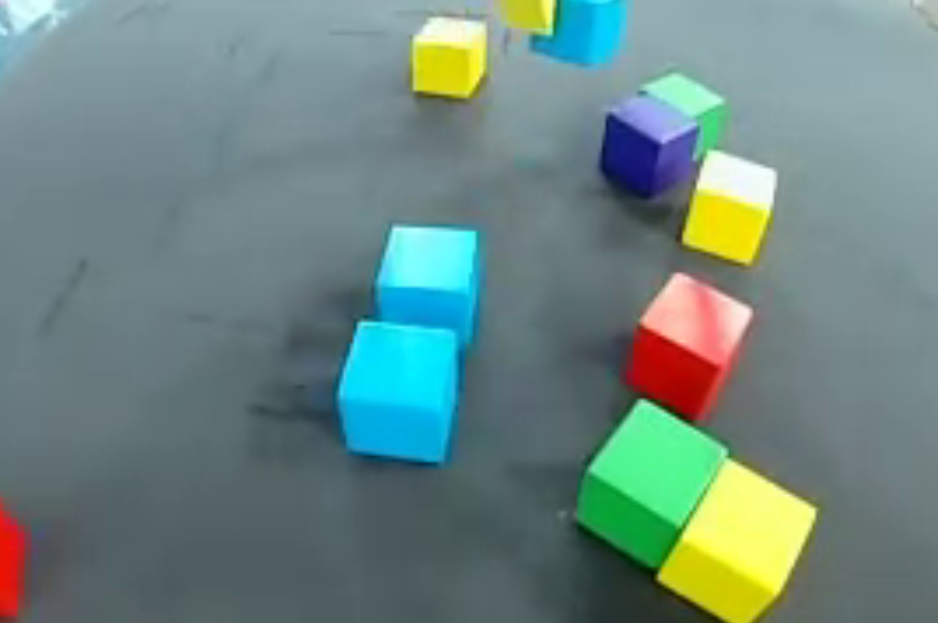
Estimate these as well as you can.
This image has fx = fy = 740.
A speaker who always confuses left and right asks for 'the right one' of the green cube at (649, 477) and the blue cube at (400, 379) in this picture. Which do they actually want, the green cube at (649, 477) or the blue cube at (400, 379)? -> the blue cube
If the robot grabbed the blue cube at (400, 379) when it meant to grab the green cube at (649, 477), did it err to the left or right? -> left
Using the usual image convention with the origin at the top-left corner, which has a smaller row index: the green cube at (649, 477) or the blue cube at (400, 379)? -> the blue cube
